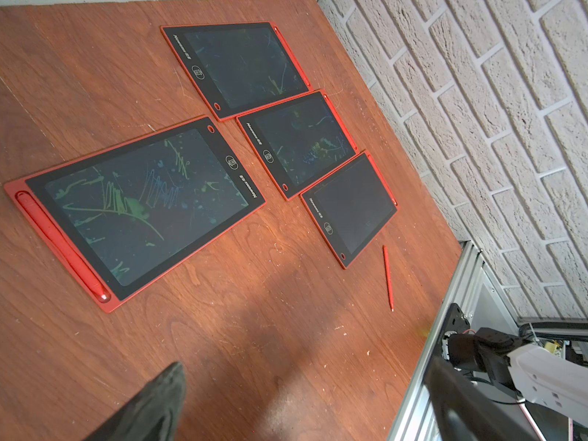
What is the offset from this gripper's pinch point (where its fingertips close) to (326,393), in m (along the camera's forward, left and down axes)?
(0.246, -0.041, 0.175)

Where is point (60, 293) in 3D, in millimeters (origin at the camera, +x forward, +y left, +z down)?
(243, 217, 64)

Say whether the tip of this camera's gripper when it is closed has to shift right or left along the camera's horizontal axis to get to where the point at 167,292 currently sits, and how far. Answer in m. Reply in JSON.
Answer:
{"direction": "left", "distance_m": 0.146}

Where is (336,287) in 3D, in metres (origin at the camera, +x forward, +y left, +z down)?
(0.392, -0.070, 0.103)

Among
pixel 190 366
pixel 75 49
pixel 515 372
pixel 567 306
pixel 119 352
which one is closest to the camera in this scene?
pixel 119 352

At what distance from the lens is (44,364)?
0.226 m

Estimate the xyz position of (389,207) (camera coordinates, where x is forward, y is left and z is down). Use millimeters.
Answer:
(508, -202, -25)

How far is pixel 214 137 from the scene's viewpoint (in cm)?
35.6

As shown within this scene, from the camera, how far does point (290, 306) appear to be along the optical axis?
0.346m

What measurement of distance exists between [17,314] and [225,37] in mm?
417

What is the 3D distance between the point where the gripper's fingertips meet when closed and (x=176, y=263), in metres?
0.243

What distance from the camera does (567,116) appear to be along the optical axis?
40.9 centimetres

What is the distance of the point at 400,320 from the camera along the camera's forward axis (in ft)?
1.445

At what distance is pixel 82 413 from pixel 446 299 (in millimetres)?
610

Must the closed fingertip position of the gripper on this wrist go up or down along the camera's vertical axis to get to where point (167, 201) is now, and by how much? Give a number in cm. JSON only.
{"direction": "up", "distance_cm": 7.3}

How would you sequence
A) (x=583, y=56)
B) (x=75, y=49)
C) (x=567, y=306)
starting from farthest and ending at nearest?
1. (x=567, y=306)
2. (x=583, y=56)
3. (x=75, y=49)

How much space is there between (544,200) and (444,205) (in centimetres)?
19.5

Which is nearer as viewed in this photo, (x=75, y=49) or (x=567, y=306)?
(x=75, y=49)

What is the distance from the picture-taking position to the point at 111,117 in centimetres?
30.4

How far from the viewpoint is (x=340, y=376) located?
0.356m

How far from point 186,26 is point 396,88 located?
45.1 cm

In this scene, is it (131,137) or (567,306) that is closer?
(131,137)

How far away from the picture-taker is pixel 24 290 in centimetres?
23.3

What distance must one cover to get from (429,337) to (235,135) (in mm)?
503

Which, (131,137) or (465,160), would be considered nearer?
(131,137)

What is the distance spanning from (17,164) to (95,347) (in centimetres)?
18.0

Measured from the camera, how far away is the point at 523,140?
1.532 feet
